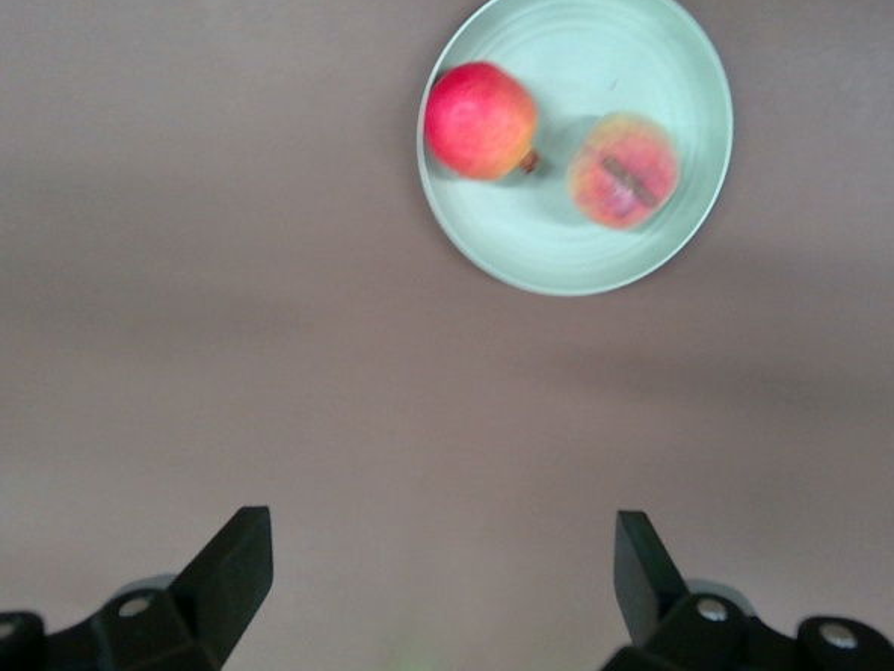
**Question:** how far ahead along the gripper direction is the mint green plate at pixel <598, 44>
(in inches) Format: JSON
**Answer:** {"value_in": 11.0}

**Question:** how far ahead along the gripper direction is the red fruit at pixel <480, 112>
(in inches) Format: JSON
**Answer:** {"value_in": 8.9}

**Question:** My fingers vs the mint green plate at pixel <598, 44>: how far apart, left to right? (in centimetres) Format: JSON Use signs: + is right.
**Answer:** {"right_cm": 9.4}

